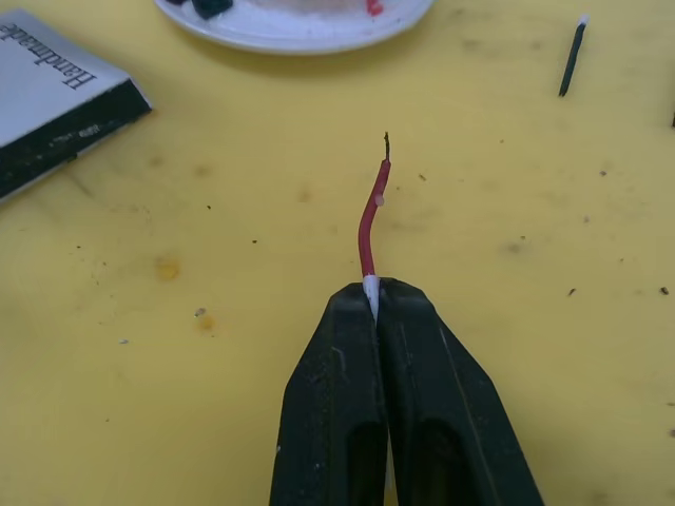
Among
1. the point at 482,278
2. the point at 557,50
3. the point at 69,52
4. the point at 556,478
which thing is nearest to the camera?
the point at 556,478

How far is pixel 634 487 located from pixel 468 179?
0.088 metres

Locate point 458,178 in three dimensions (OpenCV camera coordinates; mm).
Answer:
(38, -24, 130)

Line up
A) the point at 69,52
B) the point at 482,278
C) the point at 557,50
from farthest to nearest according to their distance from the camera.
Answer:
the point at 557,50
the point at 69,52
the point at 482,278

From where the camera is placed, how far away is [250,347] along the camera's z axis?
0.100 metres

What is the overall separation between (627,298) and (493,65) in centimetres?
10.4

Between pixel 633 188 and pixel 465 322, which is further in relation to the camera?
pixel 633 188

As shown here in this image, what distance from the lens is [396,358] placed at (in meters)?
0.070

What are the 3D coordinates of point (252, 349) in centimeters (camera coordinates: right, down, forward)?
(-2.1, 2.3, 9.9)

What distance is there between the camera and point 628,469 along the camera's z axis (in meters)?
0.089

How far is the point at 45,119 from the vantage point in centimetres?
12.0

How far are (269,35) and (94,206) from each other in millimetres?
85

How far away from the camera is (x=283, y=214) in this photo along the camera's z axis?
0.120 meters

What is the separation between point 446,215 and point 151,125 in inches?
4.01

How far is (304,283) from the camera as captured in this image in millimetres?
109

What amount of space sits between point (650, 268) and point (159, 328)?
0.135 meters

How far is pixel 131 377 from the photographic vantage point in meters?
0.096

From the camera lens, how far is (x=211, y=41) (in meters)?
0.161

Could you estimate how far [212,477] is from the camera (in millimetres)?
83

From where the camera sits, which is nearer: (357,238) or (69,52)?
(357,238)

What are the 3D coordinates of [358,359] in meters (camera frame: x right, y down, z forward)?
(0.003, 0.018, 0.069)

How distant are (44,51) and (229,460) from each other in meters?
0.150

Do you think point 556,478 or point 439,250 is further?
point 439,250
